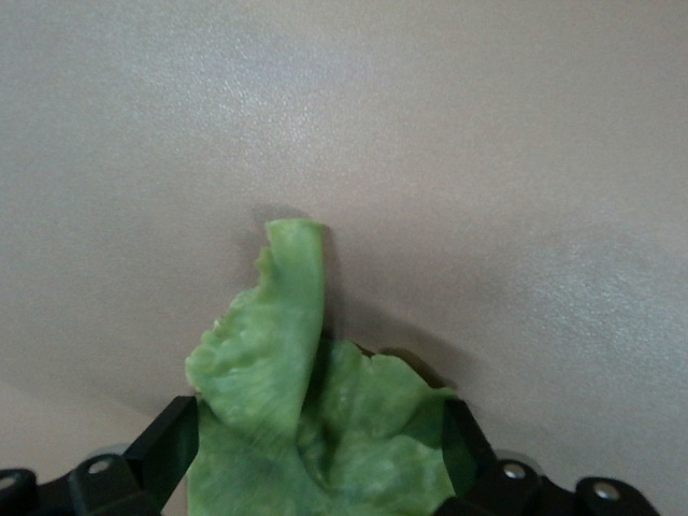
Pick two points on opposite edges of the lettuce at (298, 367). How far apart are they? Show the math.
Actual size ≈ 7.4 cm
Edge pixels: (186, 369), (409, 367)
Size in the image = √((409 − 186)² + (369 − 367)²) = 223 px
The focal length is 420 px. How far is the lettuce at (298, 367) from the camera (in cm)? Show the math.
Depth = focal length × actual size / size in the image = 420 × 7.4 / 223 = 13.9 cm
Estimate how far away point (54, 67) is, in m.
0.135
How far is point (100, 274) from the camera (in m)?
0.147
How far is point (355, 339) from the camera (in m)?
0.146
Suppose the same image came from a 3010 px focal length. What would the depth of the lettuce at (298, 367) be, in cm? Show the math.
Depth = focal length × actual size / size in the image = 3010 × 7.4 / 223 = 99.9 cm
